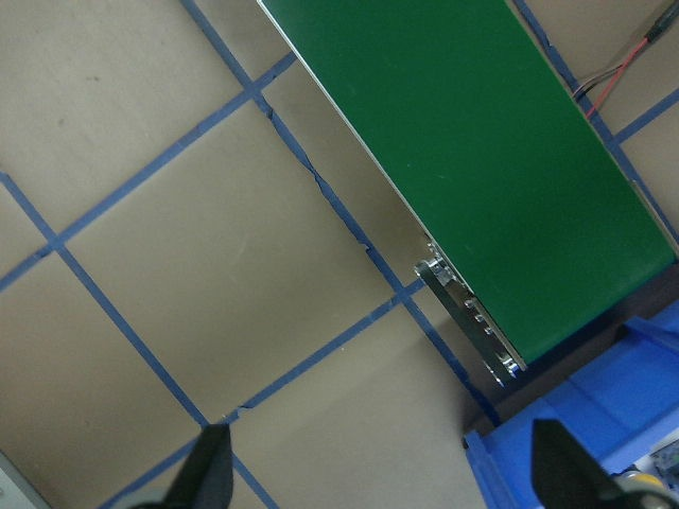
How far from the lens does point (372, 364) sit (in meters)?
0.49

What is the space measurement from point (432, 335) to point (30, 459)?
0.43 meters

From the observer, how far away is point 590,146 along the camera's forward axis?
0.39 m

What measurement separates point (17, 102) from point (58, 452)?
0.35 metres

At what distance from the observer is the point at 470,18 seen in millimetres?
376

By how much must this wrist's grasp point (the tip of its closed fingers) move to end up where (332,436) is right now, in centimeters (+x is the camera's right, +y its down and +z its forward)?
(-2.1, 12.6, 33.8)

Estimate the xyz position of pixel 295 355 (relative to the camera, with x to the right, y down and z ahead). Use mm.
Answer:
(-46, 100, 487)

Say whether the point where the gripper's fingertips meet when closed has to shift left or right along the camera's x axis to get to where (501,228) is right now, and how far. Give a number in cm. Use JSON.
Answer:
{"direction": "right", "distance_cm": 11.6}

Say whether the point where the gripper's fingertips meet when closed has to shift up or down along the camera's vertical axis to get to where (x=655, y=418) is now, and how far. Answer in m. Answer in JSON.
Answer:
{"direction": "down", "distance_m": 0.063}

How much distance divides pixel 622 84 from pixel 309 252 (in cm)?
32.6

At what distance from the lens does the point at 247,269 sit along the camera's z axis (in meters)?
0.48

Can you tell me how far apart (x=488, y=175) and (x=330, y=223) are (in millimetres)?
152

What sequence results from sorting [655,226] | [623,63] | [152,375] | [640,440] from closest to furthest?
[640,440] < [655,226] < [623,63] < [152,375]

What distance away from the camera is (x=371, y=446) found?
1.635ft

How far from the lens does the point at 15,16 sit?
0.45 metres

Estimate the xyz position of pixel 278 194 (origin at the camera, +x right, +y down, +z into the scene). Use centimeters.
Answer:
(-6.0, -5.7, 46.6)

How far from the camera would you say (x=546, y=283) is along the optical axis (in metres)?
0.40

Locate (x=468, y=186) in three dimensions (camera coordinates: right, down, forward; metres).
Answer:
(0.101, -0.054, 0.392)

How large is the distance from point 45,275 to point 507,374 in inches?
17.34

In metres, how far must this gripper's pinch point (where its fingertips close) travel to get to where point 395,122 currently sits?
0.28

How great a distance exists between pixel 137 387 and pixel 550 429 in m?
0.45

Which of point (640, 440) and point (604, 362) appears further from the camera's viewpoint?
point (604, 362)

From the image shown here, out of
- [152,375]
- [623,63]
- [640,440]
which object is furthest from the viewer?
[152,375]

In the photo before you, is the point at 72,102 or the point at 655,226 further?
the point at 72,102

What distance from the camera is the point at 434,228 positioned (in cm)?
39.5

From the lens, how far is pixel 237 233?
471 mm

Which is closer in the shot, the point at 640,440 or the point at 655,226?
the point at 640,440
